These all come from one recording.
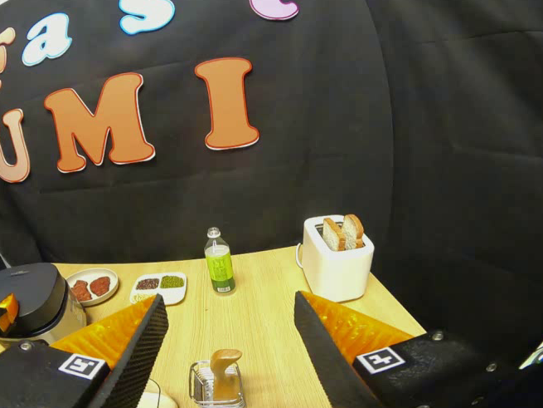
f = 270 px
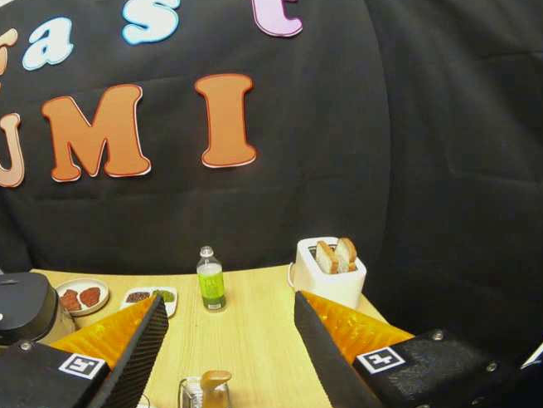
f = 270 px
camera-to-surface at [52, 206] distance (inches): 26.4
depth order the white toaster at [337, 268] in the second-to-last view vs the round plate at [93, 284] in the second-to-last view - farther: round plate
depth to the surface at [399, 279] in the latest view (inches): 32.8
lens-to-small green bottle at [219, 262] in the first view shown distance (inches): 23.2
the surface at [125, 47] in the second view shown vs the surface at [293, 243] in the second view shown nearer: surface at [125, 47] in the second view shown
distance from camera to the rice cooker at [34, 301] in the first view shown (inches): 11.3
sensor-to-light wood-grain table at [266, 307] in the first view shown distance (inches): 22.6
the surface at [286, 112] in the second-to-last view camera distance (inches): 29.1
